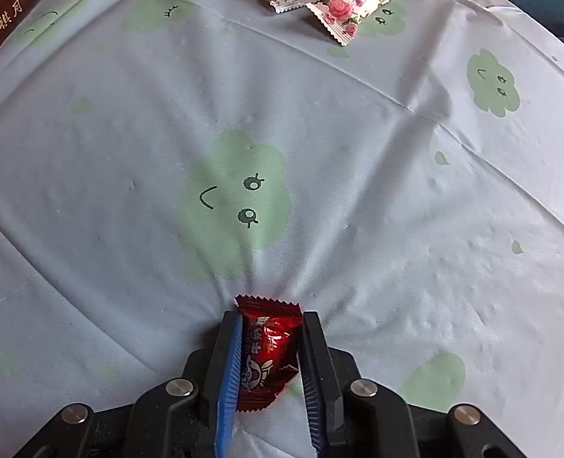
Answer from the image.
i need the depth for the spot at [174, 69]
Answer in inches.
6.3 inches.
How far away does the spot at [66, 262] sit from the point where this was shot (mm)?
122 millimeters.
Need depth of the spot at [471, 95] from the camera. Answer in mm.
177 millimeters.
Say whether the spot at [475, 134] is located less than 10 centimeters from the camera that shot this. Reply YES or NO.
NO.
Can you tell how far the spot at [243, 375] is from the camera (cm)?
10.8 centimeters.
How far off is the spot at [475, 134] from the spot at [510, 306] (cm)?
9.5 centimeters.
